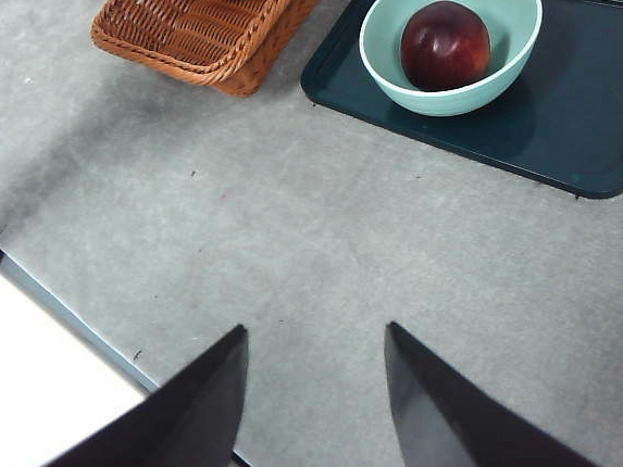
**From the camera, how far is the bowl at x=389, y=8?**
~36.6 cm

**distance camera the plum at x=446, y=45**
~32.7 cm

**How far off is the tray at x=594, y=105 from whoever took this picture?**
~33.2 cm

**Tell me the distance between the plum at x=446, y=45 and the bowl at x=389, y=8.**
~6.6 cm

